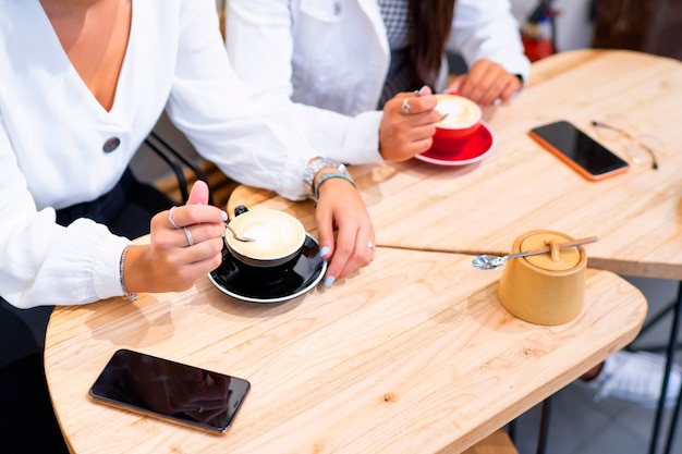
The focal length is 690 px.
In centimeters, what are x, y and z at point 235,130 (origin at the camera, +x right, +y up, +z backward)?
(-22, 20, -147)

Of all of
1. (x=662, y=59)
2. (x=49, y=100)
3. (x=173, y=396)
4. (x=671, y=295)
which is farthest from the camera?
(x=671, y=295)

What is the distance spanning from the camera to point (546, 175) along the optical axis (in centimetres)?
147

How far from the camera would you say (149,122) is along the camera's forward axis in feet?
4.76

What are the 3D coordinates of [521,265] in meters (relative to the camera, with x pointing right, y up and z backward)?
(0.28, -0.06, -1.09)

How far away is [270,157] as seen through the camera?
1415 millimetres

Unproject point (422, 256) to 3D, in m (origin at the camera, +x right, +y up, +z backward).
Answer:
(0.15, -0.05, -1.26)

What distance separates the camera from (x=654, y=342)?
229cm

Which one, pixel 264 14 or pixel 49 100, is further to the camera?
pixel 264 14

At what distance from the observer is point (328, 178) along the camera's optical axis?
53.6 inches

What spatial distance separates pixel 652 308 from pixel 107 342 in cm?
193

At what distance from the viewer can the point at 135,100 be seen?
53.4 inches

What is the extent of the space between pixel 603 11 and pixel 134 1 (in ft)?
9.08

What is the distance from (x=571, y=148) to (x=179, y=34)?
0.88 meters

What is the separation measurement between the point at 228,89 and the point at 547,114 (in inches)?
30.0

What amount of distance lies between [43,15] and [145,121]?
1.02 ft

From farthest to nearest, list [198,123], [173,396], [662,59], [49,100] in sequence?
[662,59] > [198,123] > [49,100] > [173,396]

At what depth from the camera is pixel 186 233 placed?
105cm

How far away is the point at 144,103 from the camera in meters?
1.39

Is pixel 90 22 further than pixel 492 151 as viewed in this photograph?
No

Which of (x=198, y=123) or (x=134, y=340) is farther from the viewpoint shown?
(x=198, y=123)

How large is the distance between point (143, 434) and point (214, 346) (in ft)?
0.59

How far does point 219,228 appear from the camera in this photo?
42.0 inches
